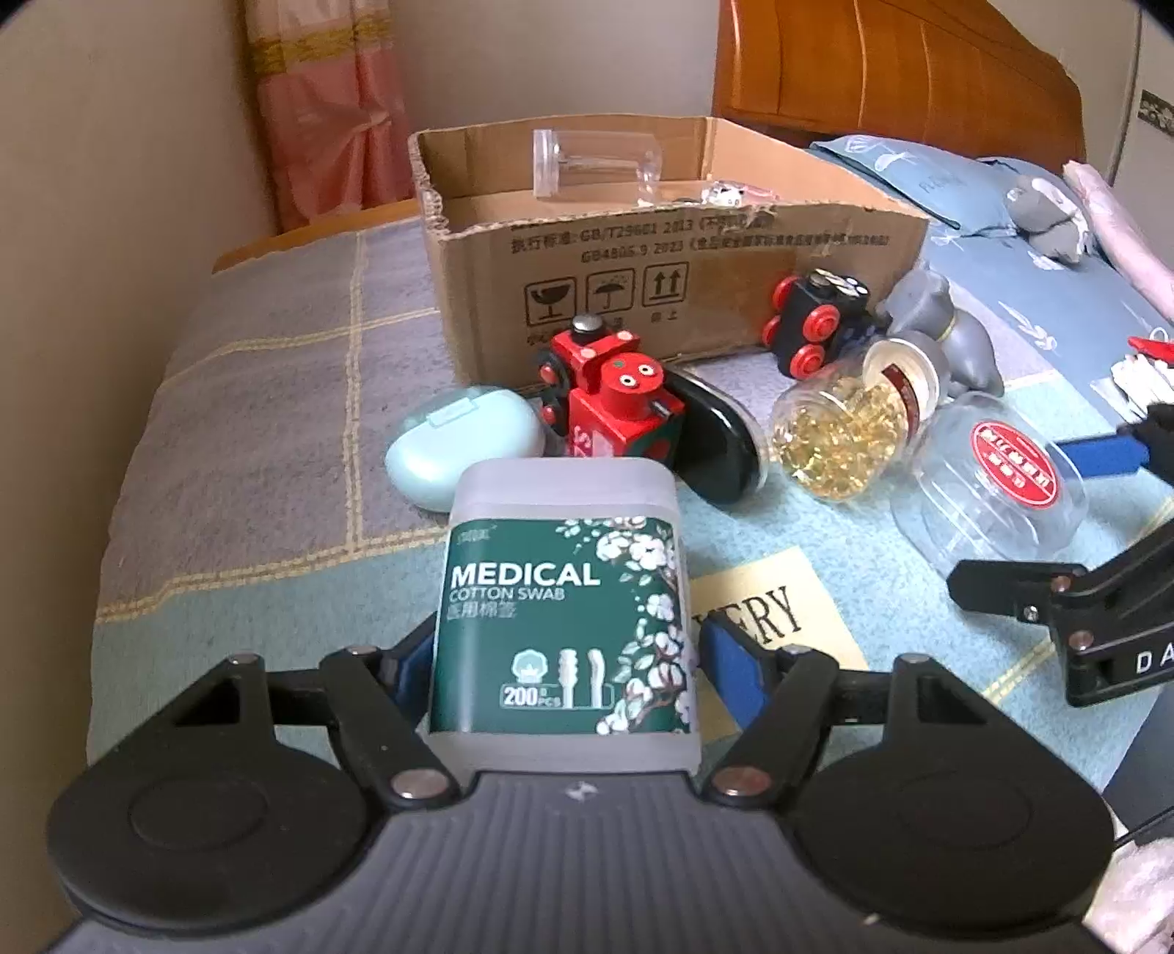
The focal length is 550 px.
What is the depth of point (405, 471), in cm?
18.0
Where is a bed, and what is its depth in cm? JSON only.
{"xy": [243, 470], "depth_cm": 19.8}
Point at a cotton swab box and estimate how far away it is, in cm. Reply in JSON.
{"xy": [563, 624], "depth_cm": 11.1}
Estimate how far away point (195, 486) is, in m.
0.190
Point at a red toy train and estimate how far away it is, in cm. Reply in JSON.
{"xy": [610, 404], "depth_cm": 16.8}
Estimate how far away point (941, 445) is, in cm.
16.5
